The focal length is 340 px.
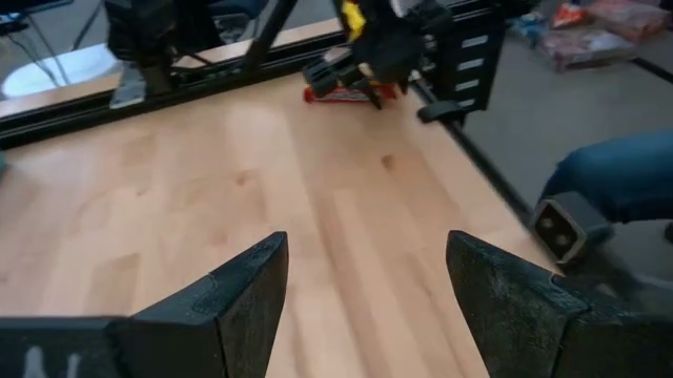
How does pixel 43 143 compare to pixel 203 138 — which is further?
pixel 43 143

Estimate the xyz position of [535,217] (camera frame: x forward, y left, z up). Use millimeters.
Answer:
(294, -171, -22)

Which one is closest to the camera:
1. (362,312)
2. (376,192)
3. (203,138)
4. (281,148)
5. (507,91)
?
(362,312)

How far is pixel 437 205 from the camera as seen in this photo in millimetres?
346

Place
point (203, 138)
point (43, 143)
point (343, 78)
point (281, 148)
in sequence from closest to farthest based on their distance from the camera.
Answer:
point (343, 78)
point (281, 148)
point (203, 138)
point (43, 143)

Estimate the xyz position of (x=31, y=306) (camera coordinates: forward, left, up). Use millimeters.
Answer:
(328, 300, -111)

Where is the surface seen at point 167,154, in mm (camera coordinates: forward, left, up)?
(460, 232, 51)

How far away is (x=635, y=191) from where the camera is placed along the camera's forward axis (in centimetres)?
54.3

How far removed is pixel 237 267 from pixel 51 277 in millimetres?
390

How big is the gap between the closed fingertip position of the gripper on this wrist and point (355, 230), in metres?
0.230

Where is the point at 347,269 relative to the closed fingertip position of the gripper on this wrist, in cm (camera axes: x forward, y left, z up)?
(20.2, 0.2, -5.1)

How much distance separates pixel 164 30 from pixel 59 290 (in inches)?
14.27

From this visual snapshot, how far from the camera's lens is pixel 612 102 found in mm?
1629

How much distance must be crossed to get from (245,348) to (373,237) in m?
0.265

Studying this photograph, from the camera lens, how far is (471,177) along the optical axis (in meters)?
0.364

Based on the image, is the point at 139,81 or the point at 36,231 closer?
the point at 36,231

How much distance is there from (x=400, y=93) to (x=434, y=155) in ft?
0.451

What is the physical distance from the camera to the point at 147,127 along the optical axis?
512 mm

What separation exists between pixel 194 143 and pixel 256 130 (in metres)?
0.088

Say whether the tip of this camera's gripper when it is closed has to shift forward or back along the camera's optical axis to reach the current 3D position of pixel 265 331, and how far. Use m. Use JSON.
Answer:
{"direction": "back", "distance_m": 0.026}

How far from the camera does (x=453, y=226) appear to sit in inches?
12.88

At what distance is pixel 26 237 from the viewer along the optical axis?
391mm

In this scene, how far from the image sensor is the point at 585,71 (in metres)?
1.821

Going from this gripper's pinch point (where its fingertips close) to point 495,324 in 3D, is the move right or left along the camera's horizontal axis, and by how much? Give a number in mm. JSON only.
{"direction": "right", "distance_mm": 27}

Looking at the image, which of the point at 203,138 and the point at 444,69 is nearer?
the point at 203,138

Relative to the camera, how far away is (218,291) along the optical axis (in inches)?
2.64

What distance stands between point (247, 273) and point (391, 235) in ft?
0.867
